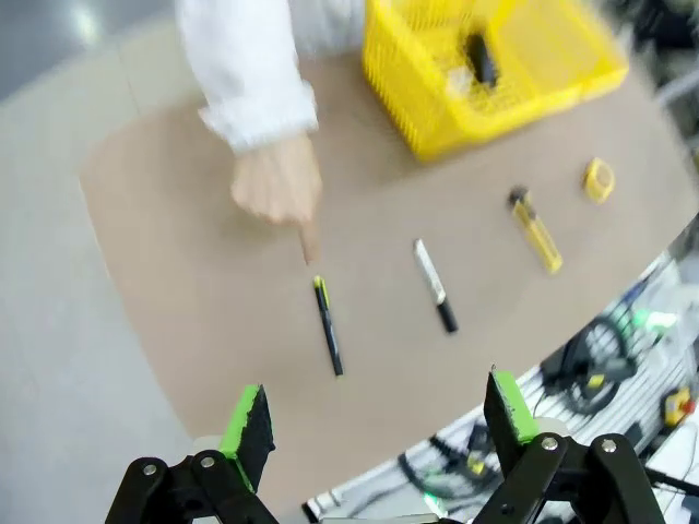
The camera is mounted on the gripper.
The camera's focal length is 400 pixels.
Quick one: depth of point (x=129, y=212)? Approx. 47.5 centimeters
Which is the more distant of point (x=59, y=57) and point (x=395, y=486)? Point (x=59, y=57)
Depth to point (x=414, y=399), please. Approx. 51.7 centimeters
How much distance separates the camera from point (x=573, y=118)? Approx. 62.1 centimeters
